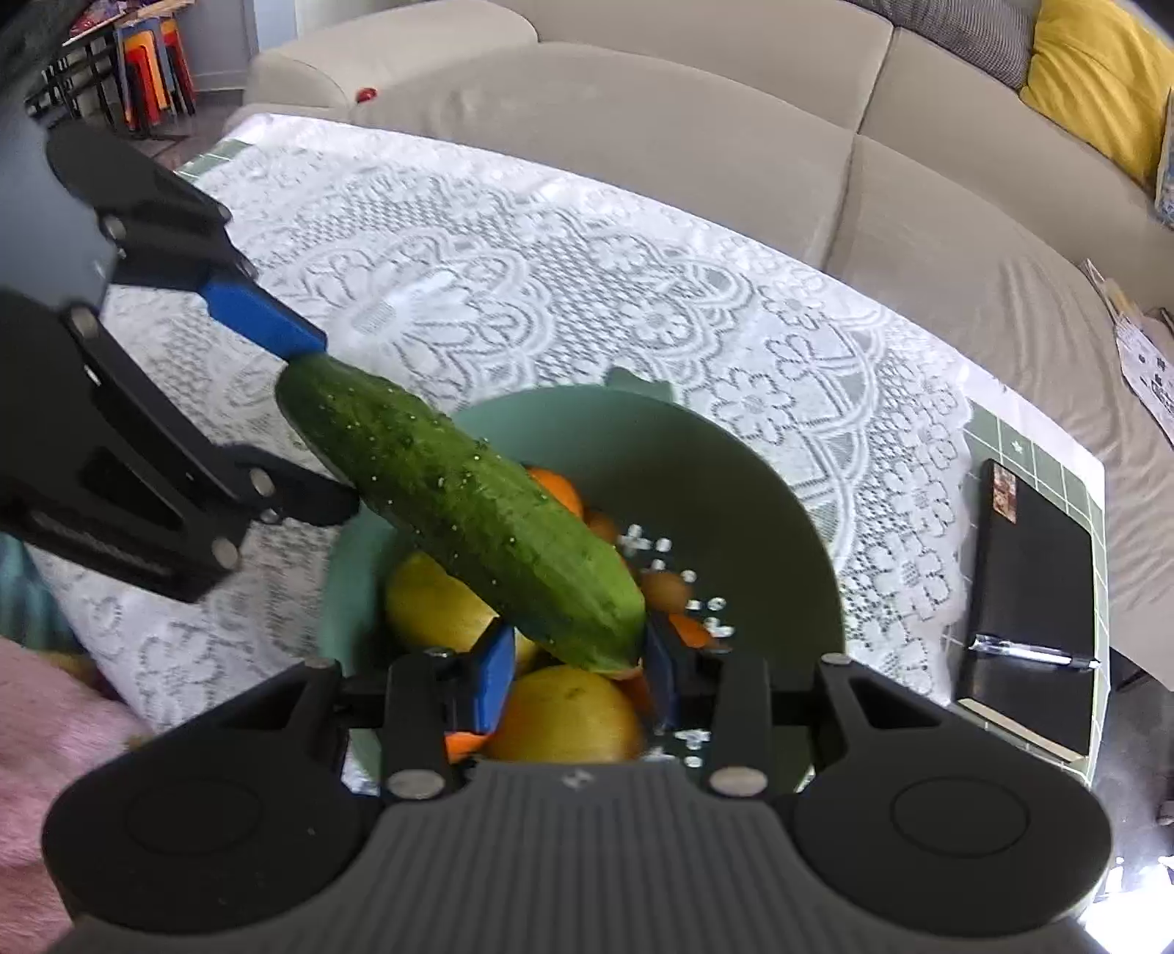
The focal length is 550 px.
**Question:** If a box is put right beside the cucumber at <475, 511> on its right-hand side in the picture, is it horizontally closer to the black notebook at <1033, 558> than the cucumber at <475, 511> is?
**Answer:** Yes.

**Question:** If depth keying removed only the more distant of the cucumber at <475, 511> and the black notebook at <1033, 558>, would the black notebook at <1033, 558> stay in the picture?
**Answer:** No.

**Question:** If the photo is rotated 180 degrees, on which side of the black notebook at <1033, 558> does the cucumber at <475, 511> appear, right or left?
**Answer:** Right.

